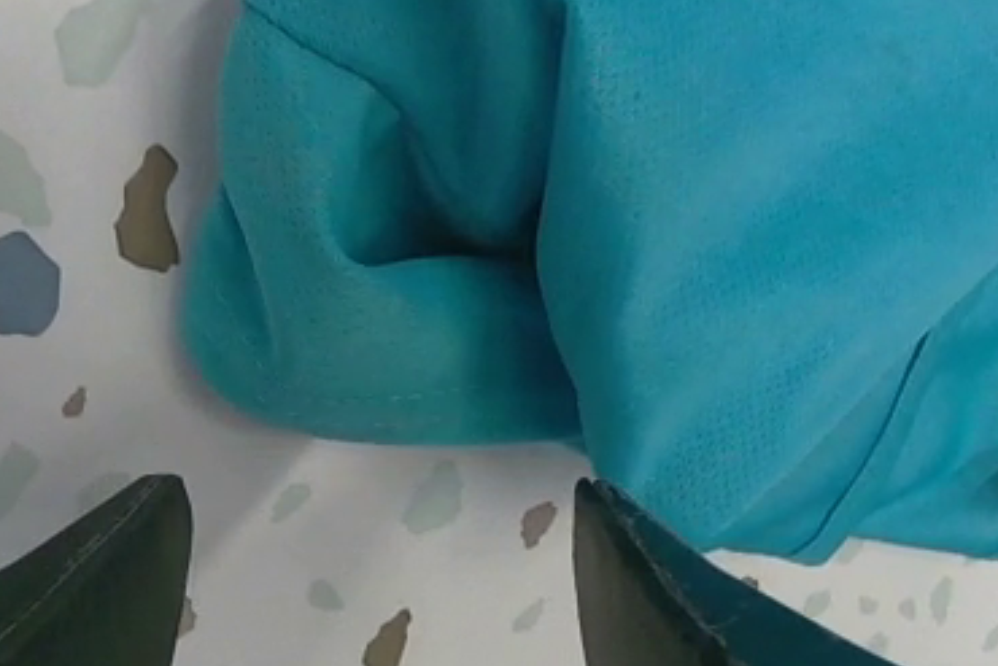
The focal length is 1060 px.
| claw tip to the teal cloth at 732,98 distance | 73 millimetres |
